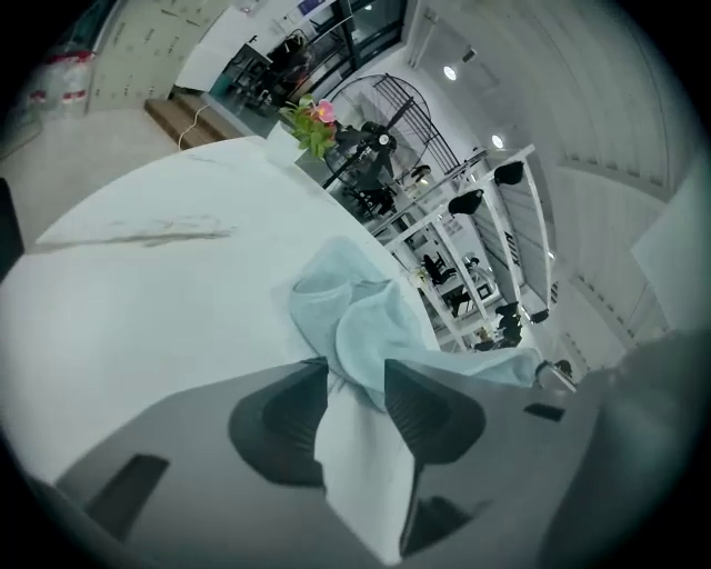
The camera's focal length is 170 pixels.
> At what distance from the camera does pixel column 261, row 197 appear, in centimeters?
20.1
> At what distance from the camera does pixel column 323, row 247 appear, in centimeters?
26.2
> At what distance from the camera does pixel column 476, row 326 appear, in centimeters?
224.7
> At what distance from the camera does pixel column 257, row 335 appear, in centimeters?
11.4
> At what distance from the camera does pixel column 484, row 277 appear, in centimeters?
152.4
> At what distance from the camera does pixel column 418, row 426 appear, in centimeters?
6.2
